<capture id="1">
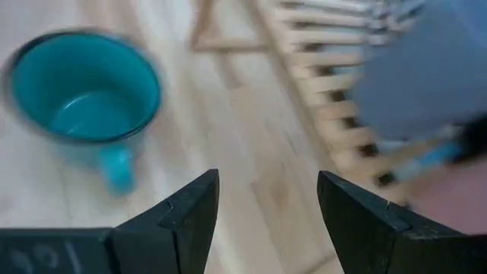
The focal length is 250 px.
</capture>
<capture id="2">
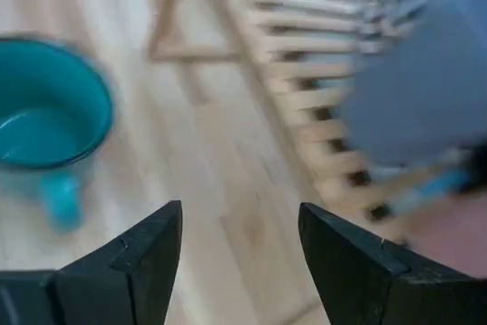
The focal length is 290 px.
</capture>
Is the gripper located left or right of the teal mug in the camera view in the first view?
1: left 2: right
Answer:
2
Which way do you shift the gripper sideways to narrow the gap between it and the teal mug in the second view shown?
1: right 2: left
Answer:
2
